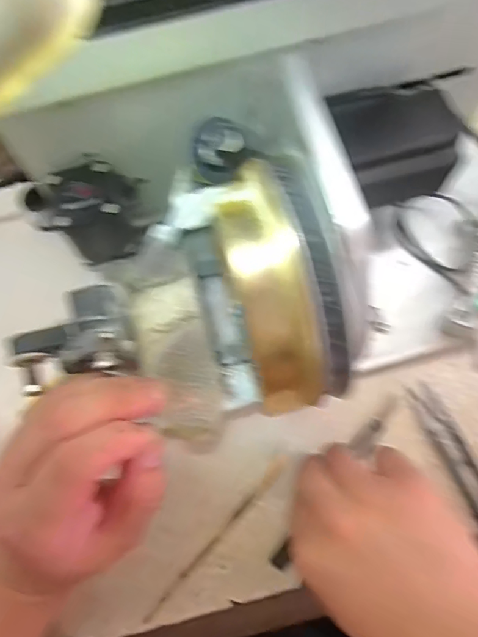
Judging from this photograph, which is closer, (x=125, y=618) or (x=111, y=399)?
(x=111, y=399)

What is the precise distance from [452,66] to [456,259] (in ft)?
0.454

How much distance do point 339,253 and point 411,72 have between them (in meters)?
0.219

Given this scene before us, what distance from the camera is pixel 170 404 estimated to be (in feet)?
1.149

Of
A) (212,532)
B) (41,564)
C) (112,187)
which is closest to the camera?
(41,564)

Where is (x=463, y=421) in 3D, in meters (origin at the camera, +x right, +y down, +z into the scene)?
(0.170, 0.078, 0.368)

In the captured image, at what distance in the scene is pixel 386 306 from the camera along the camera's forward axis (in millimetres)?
382

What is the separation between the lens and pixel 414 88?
0.346 meters

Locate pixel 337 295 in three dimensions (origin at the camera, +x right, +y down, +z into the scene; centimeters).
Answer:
(3.9, -0.9, 19.0)

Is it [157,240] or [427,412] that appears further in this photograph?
[427,412]

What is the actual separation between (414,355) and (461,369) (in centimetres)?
4.9

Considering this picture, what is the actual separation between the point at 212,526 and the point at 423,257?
10.32 inches

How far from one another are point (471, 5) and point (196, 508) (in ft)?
1.265

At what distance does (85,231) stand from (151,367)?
110 millimetres

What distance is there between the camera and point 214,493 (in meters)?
0.353

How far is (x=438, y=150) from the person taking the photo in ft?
0.996

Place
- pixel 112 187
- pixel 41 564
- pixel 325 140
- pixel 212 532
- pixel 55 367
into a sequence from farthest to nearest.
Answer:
1. pixel 212 532
2. pixel 112 187
3. pixel 55 367
4. pixel 41 564
5. pixel 325 140

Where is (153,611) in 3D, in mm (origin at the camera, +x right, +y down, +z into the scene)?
(-59, 202, 333)

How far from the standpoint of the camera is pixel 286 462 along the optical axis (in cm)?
35.3

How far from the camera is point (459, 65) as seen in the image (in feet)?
1.120

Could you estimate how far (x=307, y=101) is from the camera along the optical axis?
0.657ft

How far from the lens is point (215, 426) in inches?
13.99
